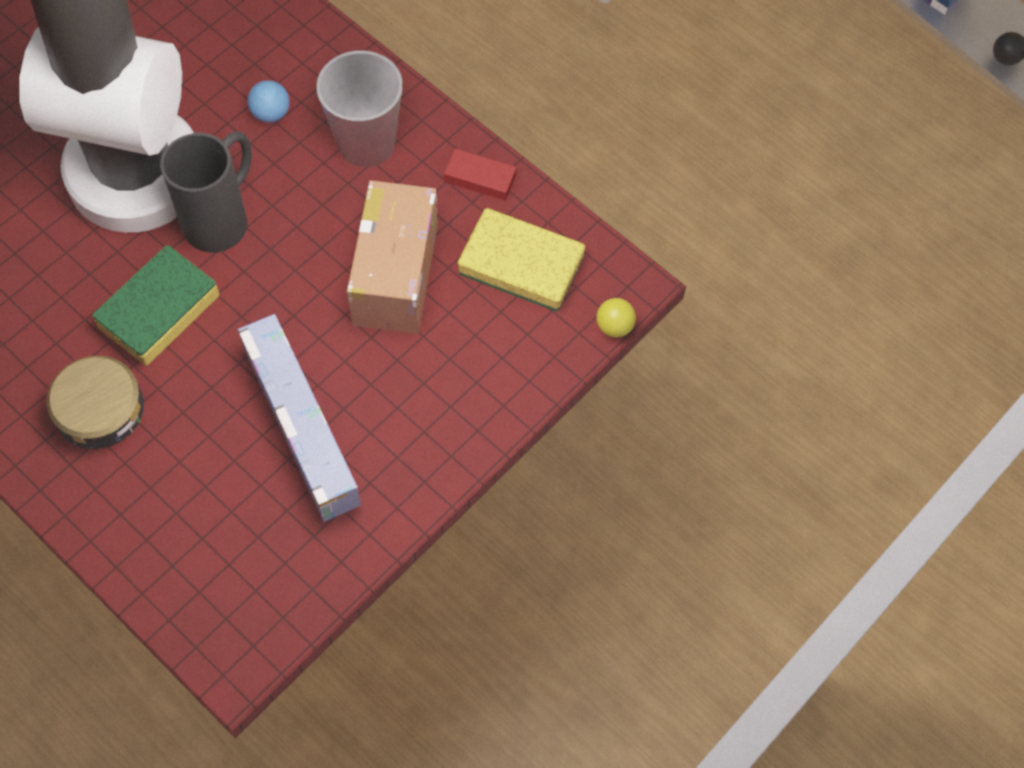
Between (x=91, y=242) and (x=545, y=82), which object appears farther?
(x=545, y=82)

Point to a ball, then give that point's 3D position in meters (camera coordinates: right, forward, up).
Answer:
(616, 317), at (0.101, 1.434, 0.064)

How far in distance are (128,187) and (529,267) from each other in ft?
1.335

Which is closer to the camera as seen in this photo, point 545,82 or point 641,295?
point 641,295

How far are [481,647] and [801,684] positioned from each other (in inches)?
50.01

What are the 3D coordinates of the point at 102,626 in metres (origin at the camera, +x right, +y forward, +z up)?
(-0.562, 2.042, -0.333)

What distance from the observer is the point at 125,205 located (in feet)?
4.847

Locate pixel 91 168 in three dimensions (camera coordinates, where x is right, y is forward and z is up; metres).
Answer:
(-0.417, 1.477, 0.214)

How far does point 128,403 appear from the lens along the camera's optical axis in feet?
4.547

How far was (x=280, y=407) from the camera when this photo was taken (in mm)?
1373

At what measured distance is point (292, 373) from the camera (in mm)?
1388

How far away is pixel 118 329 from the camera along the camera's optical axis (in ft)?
4.681

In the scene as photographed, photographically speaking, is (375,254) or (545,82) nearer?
(375,254)

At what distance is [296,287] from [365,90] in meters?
0.219

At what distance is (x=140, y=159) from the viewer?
1.447 m

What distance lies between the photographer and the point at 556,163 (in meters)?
2.378

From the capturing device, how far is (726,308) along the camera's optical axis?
89.44 inches

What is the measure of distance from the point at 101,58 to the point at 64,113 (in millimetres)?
76
